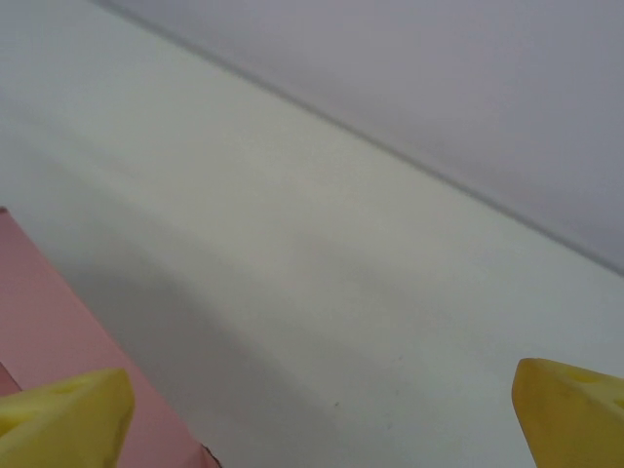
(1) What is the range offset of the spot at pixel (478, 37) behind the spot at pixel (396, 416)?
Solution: 9.7 centimeters.
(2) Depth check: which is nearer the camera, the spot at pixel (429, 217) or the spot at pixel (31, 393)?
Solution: The spot at pixel (31, 393).
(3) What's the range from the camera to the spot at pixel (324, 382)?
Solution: 29.4 centimeters.
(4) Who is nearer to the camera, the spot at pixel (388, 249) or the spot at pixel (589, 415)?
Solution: The spot at pixel (589, 415).
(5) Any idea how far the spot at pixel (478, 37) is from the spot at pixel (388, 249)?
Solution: 23.8 centimeters.
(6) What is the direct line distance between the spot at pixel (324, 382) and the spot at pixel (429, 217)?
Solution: 23.6 centimeters.
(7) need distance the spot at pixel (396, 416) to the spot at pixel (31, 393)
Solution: 27.1 centimeters.
